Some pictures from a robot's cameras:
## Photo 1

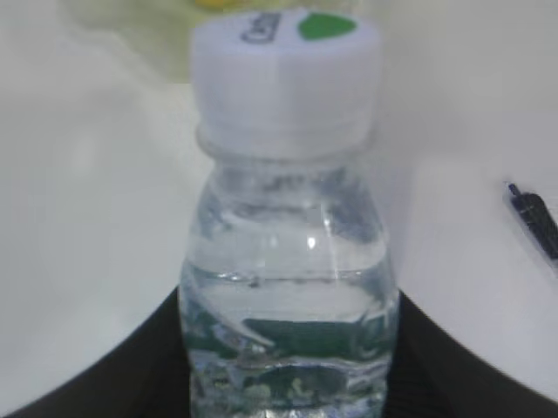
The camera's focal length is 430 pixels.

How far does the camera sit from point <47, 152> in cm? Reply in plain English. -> It's 30.3 cm away.
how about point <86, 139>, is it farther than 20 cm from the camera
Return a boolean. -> True
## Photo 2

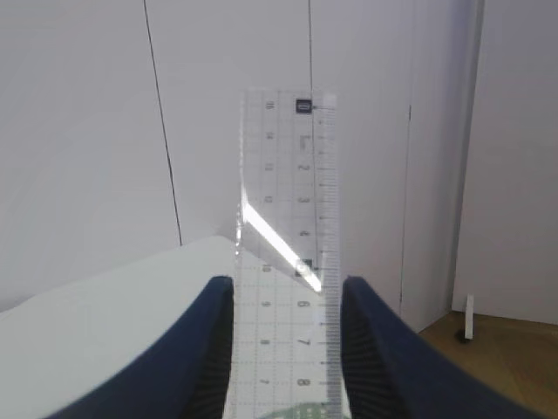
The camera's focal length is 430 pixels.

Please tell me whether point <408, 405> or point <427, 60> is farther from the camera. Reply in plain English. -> Point <427, 60>, it's more distant.
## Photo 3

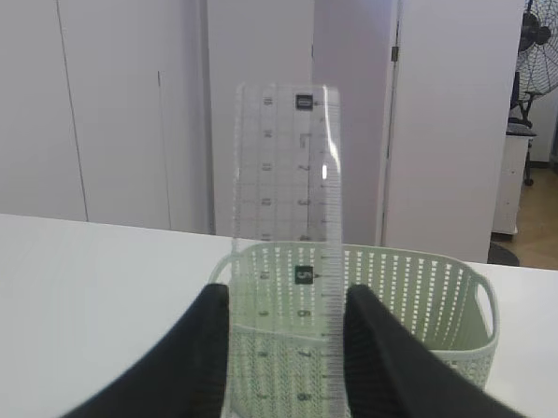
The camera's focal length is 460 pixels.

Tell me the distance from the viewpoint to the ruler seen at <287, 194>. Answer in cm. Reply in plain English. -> The camera is 12.8 cm from the ruler seen at <287, 194>.
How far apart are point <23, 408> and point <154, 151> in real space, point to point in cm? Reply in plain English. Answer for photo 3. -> I get 113.9 cm.
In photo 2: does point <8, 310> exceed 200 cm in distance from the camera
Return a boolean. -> False
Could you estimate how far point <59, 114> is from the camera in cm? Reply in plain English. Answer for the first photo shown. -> Its depth is about 30.5 cm.
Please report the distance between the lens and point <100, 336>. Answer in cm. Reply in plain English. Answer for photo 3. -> Close to 47.2 cm.
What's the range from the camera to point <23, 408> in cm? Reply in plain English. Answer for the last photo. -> 37.5 cm from the camera.
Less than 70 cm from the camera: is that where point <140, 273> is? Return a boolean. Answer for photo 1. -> True
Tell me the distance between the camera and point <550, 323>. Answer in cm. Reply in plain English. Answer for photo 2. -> 163.4 cm or so.
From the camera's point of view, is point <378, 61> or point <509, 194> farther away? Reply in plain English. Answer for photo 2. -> I'd go with point <509, 194>.
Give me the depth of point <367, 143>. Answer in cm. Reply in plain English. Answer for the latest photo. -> It's roughly 161.7 cm from the lens.
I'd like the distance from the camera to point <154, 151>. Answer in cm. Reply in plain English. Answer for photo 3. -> Close to 144.5 cm.
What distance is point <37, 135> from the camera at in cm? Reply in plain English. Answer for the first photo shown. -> It's about 30.5 cm away.
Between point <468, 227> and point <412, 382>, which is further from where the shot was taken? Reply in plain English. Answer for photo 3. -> That's point <468, 227>.
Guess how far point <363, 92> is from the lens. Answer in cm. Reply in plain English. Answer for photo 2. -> Looks like 123.3 cm.
